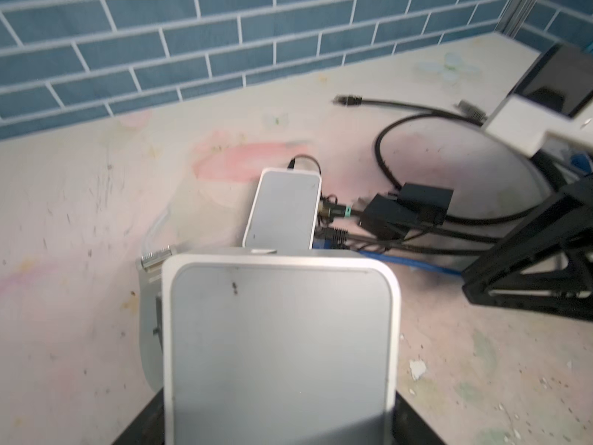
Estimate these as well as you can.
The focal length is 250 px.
depth to the white-rimmed grey panel at (282, 347): 6.8 cm
closer to camera (the spot at pixel (63, 102) vs the spot at pixel (112, 251)): The spot at pixel (112, 251)
camera range to the spot at pixel (317, 366): 6.8 cm
estimated depth of the spot at pixel (77, 54): 36.6 cm
3D distance between the spot at pixel (88, 166) and the white-rimmed grey panel at (282, 347): 41.1 cm
the spot at pixel (68, 293) distance from viewpoint: 22.9 cm
greater camera distance (the spot at pixel (481, 316), the spot at pixel (88, 166)): The spot at pixel (88, 166)
line length the spot at pixel (112, 251) to the spot at pixel (68, 293): 5.5 cm
